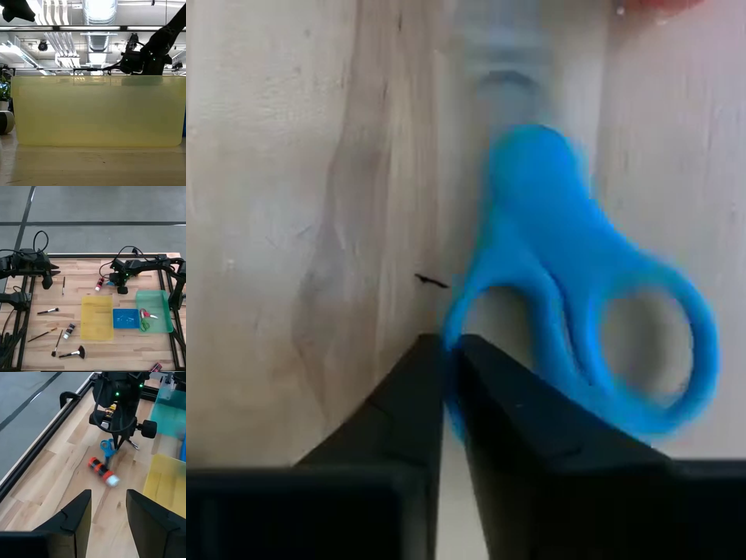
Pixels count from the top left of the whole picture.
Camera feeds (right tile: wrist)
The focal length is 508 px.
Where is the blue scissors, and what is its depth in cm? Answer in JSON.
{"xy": [586, 296], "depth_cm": 9.5}
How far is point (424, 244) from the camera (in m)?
0.097
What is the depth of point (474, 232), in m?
0.096
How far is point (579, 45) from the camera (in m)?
0.094
